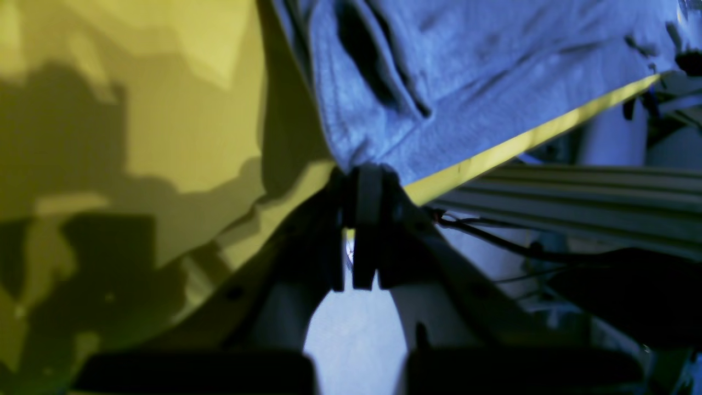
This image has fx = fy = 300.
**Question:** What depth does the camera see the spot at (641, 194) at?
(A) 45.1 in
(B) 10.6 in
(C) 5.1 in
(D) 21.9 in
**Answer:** B

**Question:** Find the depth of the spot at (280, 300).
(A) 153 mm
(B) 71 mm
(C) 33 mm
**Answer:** B

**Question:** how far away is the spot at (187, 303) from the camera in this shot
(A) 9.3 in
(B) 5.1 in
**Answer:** B

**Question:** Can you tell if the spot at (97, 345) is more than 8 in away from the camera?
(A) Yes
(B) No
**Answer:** B

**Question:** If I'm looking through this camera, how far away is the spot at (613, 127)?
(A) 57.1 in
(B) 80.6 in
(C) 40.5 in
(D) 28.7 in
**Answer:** C

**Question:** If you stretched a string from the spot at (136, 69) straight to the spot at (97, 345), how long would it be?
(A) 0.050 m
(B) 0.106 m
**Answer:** B

